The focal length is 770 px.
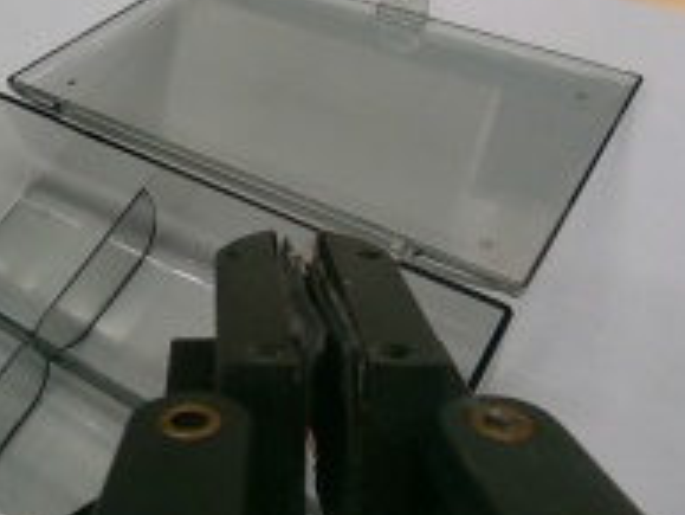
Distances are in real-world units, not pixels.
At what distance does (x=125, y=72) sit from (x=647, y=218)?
19.3 cm

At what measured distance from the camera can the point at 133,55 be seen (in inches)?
11.85

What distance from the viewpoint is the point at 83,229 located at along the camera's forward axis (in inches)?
10.58

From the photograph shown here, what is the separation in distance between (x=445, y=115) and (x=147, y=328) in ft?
0.421

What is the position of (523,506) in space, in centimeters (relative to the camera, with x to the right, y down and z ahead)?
(1.4, 1.9, 6.3)

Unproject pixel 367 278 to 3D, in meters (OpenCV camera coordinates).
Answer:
(0.003, 0.003, 0.095)

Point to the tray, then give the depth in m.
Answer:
[69, 346], 0.237 m

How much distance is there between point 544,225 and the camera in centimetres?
25.2

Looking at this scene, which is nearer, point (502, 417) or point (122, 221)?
point (502, 417)

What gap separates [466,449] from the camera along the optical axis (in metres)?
0.069

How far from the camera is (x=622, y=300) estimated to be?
0.244m

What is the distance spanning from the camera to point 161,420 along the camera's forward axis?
0.229 feet

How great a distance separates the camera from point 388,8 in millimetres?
312

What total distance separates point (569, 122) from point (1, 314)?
7.78 inches

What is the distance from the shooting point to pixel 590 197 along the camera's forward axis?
0.864 ft

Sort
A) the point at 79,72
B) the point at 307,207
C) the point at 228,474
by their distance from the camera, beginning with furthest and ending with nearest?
1. the point at 79,72
2. the point at 307,207
3. the point at 228,474

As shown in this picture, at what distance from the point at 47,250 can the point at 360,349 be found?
0.699 feet

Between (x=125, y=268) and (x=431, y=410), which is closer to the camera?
(x=431, y=410)
